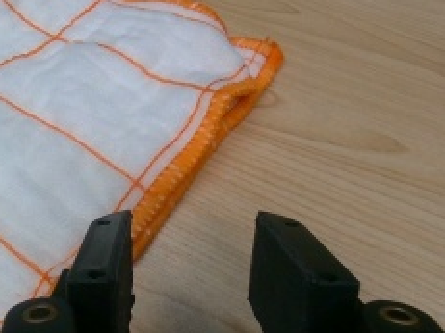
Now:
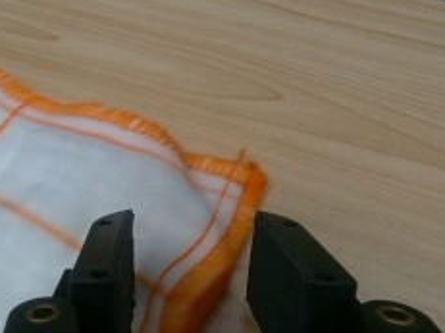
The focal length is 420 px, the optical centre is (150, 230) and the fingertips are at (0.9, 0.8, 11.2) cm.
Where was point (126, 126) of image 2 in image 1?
[188, 6]
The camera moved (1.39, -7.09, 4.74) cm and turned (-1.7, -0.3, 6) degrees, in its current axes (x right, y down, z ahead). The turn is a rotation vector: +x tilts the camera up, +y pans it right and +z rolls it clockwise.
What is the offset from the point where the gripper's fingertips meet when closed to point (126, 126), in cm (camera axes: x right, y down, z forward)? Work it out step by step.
Match in image 1: (188, 6)
Lens distortion: small
With the camera's turn undone = (188, 6) rotated by (1.7, 0.3, -6) degrees = (166, -13)
Shift in y = -13 - 126 = -139 px
Pixels from centre = -13 - 230 = -243 px
Depth = (focal length * move down - pixels from centre * move ahead) / shift = (420 * (-7.09) - (-243) * 4.74) / (-139) = (-2977.8 - (-1151.82)) / (-139) = -1825.98 / (-139) = 13.1 cm
Right of the camera = (x - centre x) * depth / focal length = (126 - 150) * 13.1 / 420 = -0.7 cm
Down from the camera = (y - centre y) * depth / focal length = (126 - 230) * 13.1 / 420 = -3.2 cm
From the fingertips = (right, down, depth) - fingertips = (-0.7, -3.2, 13.1) - (0.9, 0.8, 11.2) = (-1.6, -4.0, 1.9) cm
Between the fingers? no
